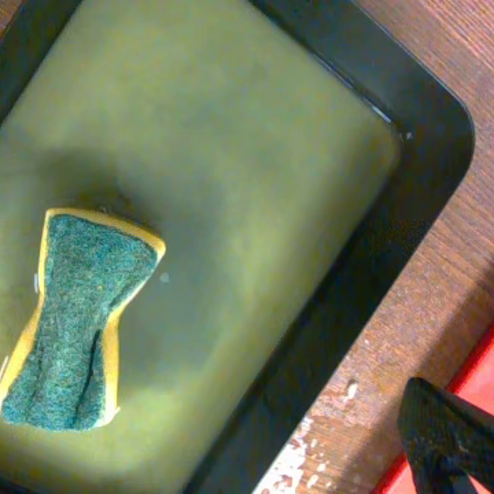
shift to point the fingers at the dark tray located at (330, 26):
right: 6.6 centimetres / up: 7.4 centimetres
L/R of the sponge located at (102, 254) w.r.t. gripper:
left
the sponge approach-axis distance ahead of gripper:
9.0 centimetres
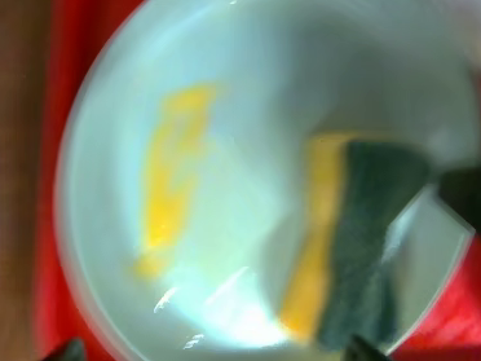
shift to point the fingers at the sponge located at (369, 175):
right: 6.1 centimetres / up: 1.2 centimetres
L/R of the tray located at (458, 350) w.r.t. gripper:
right
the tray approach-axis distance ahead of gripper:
11.7 centimetres
